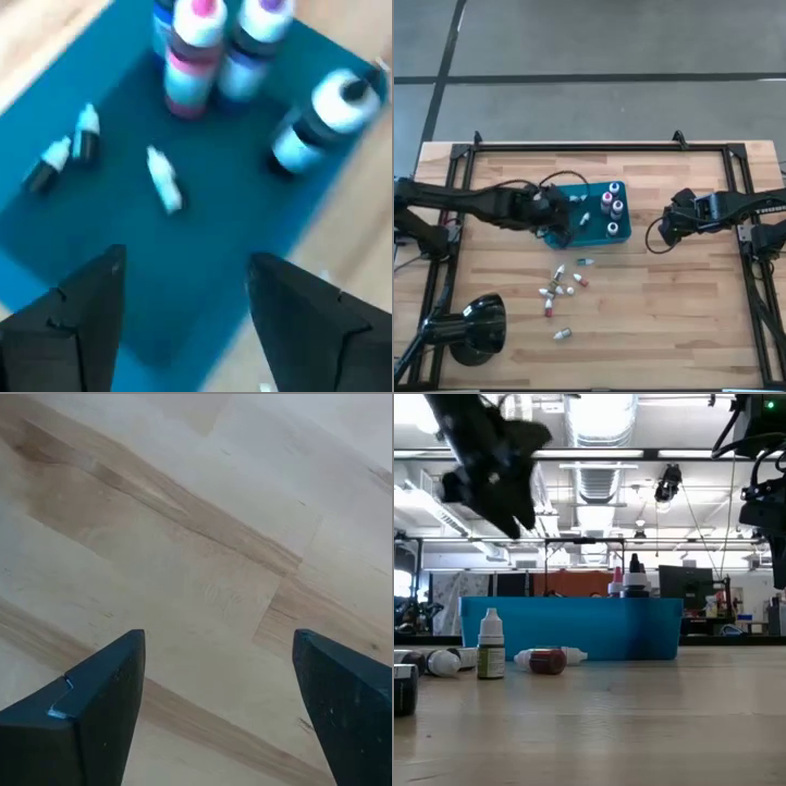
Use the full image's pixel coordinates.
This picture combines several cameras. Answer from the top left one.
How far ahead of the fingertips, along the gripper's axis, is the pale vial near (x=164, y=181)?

Approx. 16.2cm

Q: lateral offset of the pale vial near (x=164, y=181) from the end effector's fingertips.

Left: 0.4cm

